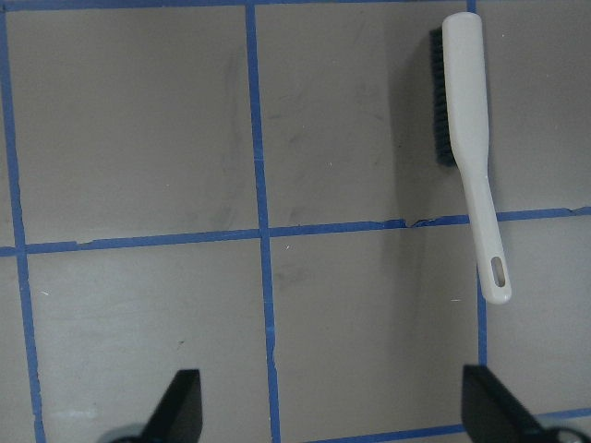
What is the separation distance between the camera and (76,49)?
418 millimetres

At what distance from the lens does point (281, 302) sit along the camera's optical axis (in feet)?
1.496

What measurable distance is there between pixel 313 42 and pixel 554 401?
0.486 m

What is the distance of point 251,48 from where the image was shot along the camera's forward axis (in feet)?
1.426

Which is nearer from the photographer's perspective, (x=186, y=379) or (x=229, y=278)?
(x=186, y=379)

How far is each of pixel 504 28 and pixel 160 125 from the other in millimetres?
378

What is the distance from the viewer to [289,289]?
17.95 inches

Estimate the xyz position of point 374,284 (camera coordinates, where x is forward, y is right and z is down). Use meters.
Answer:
(0.464, 0.084, 0.067)

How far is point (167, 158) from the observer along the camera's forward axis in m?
0.435

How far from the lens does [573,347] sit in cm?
49.3

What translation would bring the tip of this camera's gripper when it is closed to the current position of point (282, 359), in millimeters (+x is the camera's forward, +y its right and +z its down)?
(300, -28, 89)

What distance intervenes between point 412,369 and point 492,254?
0.167 meters

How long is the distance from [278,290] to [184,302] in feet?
0.324

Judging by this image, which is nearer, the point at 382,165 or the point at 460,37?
the point at 460,37

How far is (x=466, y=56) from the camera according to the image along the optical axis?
1.320 ft

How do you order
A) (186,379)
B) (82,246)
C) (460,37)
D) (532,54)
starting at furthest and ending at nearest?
(532,54), (82,246), (460,37), (186,379)

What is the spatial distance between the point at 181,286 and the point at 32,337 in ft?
0.516

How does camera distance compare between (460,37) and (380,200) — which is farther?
(380,200)

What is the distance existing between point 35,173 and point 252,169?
0.701ft

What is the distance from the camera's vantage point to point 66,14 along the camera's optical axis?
1.361ft

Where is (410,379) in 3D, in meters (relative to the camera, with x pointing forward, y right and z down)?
(0.476, 0.126, 0.174)

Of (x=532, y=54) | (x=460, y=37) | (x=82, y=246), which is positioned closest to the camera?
(x=460, y=37)

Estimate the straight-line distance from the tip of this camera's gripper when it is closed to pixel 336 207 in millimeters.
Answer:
305

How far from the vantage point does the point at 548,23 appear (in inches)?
18.20

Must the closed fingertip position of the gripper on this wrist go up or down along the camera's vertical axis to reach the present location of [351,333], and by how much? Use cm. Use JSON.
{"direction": "down", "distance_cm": 6.2}

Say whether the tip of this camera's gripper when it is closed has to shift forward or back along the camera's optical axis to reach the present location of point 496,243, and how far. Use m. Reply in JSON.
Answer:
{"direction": "forward", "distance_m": 0.232}

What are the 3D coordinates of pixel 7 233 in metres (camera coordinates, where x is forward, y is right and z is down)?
(0.425, -0.287, 0.011)
